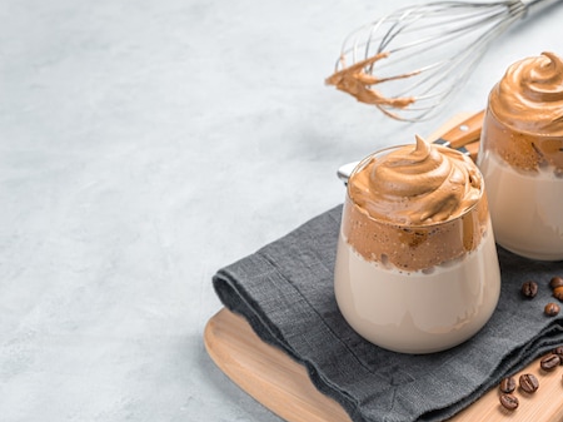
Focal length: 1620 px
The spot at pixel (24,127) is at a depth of 118.0 centimetres.
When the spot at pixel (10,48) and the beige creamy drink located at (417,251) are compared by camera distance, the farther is the spot at pixel (10,48).
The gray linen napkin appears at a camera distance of 91.2 centimetres.
